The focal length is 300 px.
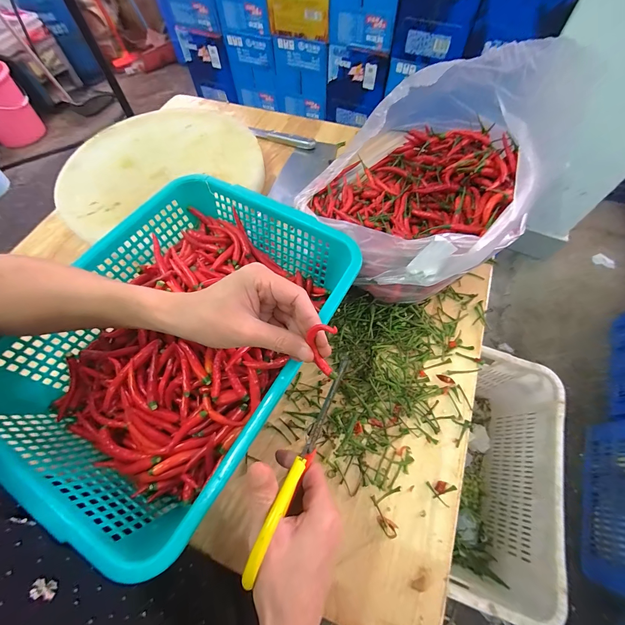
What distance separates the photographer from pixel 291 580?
22.0 cm

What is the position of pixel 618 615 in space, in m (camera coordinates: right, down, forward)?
(0.853, 0.845, 0.832)

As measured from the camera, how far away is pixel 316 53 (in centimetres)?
111.1

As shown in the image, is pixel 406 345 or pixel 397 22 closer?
pixel 406 345

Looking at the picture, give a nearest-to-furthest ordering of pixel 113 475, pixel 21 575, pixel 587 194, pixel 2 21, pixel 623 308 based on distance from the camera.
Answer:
pixel 21 575 < pixel 113 475 < pixel 587 194 < pixel 623 308 < pixel 2 21

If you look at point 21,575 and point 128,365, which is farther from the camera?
point 128,365

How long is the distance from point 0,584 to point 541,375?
1.084 m

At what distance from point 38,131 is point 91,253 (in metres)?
2.405

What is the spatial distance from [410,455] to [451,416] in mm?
73

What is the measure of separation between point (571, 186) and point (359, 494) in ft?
4.466

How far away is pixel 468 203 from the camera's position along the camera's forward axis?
46.4cm

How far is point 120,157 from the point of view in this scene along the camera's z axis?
1.898 ft

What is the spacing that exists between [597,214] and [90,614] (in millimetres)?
2201

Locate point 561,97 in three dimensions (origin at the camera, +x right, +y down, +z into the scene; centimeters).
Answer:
(77.5, -66.9, 93.1)

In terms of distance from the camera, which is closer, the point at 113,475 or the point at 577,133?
the point at 113,475

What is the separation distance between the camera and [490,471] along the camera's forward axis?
3.229ft

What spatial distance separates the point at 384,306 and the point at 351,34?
3.662 ft

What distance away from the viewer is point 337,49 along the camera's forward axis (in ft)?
3.521

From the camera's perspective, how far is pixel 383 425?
373mm

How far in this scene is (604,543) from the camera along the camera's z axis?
86.7 cm

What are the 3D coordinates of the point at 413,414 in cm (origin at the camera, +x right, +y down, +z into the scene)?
(12.8, 12.9, 37.9)

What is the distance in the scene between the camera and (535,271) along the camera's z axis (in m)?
1.346

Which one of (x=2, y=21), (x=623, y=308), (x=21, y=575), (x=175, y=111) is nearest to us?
(x=21, y=575)
